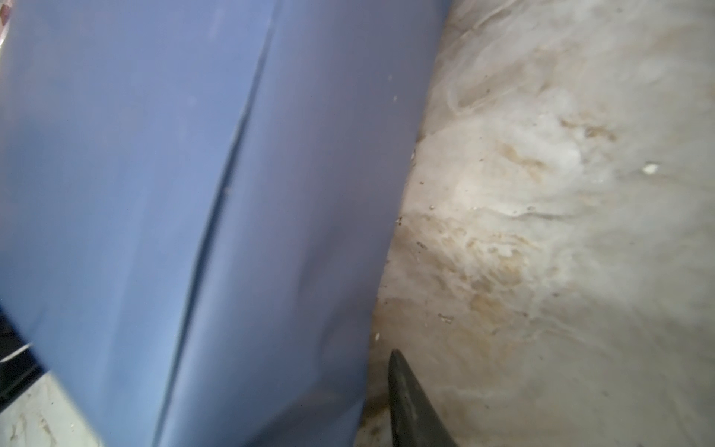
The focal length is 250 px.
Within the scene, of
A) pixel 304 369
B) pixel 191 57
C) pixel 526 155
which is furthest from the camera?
pixel 526 155

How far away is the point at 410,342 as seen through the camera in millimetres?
96

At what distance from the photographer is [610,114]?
0.268 ft

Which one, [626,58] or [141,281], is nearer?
[141,281]

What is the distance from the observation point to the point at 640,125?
7.8 centimetres

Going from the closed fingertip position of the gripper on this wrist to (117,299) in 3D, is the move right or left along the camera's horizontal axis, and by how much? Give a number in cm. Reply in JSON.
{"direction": "left", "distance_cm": 4.6}

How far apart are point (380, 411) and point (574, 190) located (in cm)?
10.2

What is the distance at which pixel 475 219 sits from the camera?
93 millimetres

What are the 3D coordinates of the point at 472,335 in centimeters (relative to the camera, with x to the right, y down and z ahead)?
(4.3, 3.8, 8.8)

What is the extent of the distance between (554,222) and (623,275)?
0.022m

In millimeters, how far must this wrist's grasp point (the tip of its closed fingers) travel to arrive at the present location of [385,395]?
19

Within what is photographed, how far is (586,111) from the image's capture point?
0.276 feet

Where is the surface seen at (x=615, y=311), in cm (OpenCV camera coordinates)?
(7.9, 2.6, 7.5)

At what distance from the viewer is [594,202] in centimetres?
8.0

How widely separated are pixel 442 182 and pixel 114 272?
100 mm

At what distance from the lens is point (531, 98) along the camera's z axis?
9.1cm

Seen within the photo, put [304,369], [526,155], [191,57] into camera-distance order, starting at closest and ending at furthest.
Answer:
[191,57]
[304,369]
[526,155]

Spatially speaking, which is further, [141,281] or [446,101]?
[446,101]

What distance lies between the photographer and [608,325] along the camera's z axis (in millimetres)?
75

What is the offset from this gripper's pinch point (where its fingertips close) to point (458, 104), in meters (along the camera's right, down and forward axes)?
(0.044, -0.095, 0.006)

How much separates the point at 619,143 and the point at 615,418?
77 mm

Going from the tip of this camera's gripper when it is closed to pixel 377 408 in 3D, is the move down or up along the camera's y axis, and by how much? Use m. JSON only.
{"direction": "down", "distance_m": 0.018}

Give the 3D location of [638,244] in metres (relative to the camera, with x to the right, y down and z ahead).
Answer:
(0.086, 0.007, 0.075)

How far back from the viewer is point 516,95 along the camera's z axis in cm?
9.3

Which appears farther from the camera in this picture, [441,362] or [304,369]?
[441,362]
